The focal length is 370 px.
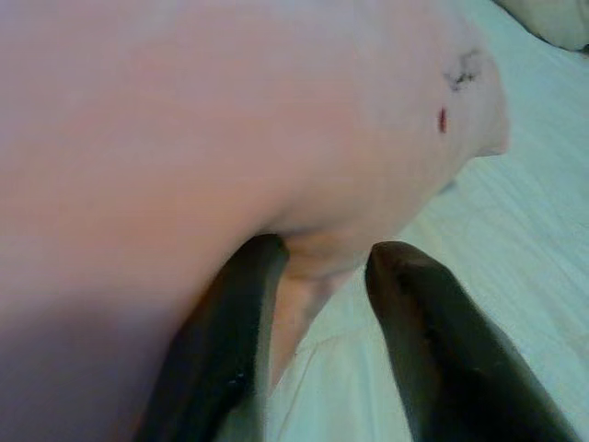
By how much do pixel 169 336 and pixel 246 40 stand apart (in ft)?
0.224

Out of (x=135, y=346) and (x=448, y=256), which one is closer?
(x=135, y=346)

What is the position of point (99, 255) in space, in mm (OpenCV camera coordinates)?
(-36, 7, 67)

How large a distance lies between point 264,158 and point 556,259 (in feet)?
1.076

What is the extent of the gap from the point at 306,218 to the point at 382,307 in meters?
0.029

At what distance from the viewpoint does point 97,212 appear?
0.224ft

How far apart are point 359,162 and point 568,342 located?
25.8 cm

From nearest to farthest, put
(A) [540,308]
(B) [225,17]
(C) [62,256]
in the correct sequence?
(C) [62,256], (B) [225,17], (A) [540,308]

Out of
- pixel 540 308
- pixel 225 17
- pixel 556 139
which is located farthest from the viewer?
pixel 556 139

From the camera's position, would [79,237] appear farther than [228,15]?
No

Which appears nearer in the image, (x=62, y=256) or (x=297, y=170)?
(x=62, y=256)

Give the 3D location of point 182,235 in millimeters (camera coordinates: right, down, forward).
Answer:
(-22, 4, 73)

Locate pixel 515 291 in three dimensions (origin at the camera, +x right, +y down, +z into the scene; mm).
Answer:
(162, 55, 275)

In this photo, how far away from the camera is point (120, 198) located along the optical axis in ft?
0.229

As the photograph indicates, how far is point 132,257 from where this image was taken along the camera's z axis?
0.227 ft

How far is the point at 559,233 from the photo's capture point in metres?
0.338

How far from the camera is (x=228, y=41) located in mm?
87

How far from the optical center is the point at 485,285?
0.880ft

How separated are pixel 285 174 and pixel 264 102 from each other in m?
0.017

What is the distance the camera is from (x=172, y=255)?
72 millimetres

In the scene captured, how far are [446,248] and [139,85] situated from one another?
0.254m

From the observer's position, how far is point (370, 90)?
10.3cm

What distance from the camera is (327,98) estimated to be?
98mm
